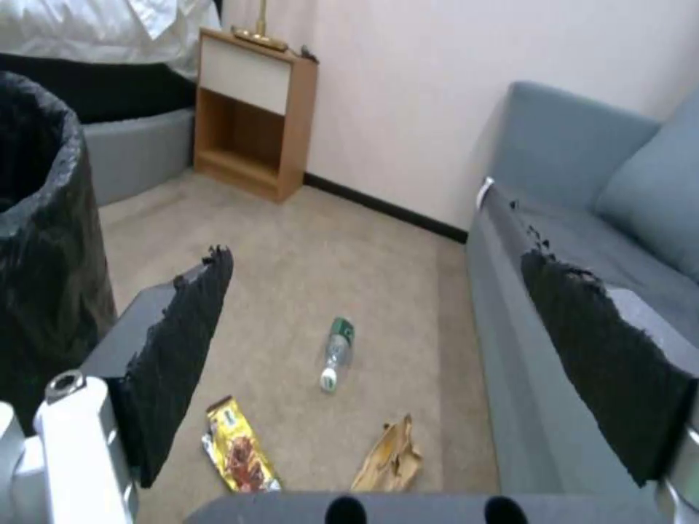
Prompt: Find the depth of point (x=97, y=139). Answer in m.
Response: Point (x=97, y=139) sits about 1.033 meters away.

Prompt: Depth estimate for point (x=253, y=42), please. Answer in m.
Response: 1.357 meters or so.

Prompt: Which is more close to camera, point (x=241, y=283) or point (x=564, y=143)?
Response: The closer one is point (x=241, y=283).

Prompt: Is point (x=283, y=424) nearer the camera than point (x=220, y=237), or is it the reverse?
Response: Point (x=283, y=424) is closer to the camera.

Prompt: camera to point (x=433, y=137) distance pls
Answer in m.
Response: Roughly 1.598 meters from the viewpoint.

